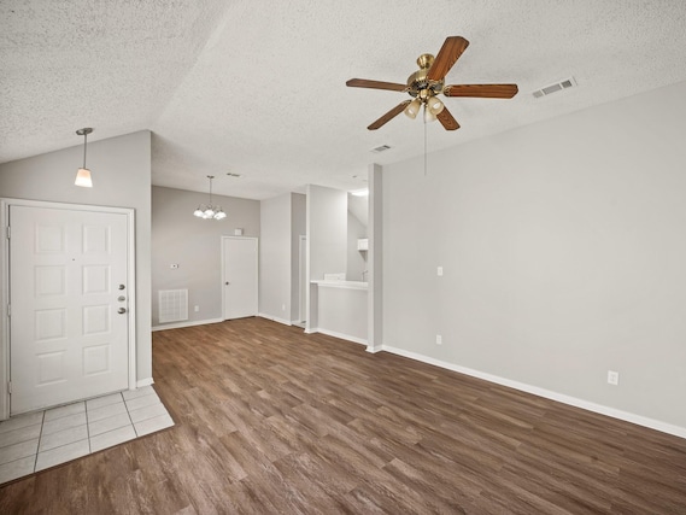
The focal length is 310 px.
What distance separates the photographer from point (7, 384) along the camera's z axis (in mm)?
2952

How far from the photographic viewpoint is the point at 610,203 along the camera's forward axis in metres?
2.78

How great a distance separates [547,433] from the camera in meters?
2.54

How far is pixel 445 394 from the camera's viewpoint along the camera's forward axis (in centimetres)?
330

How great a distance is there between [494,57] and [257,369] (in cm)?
417

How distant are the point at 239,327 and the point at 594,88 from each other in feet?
21.7

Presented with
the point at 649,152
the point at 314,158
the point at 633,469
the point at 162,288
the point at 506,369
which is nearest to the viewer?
the point at 633,469

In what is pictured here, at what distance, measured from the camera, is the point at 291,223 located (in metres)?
6.90

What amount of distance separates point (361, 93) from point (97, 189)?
293 centimetres

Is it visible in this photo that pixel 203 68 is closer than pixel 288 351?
Yes

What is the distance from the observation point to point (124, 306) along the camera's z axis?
3.55 metres

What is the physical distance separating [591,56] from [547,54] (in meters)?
0.33

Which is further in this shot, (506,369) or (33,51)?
(506,369)

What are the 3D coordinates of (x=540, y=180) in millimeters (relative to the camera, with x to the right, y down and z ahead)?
(2137, -832, 3237)

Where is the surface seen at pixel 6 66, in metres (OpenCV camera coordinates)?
(-1.76, -1.00, 1.71)

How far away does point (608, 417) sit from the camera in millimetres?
2758

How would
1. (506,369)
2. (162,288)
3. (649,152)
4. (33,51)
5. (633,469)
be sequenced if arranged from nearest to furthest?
1. (33,51)
2. (633,469)
3. (649,152)
4. (506,369)
5. (162,288)

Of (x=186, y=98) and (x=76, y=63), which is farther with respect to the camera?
(x=186, y=98)

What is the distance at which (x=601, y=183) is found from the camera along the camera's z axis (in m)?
2.83

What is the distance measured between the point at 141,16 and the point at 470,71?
2.17 m

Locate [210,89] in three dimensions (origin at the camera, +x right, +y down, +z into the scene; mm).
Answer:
(-1124, -1429, 2690)

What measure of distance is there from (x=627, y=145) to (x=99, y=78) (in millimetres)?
4248

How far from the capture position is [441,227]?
4.14 meters
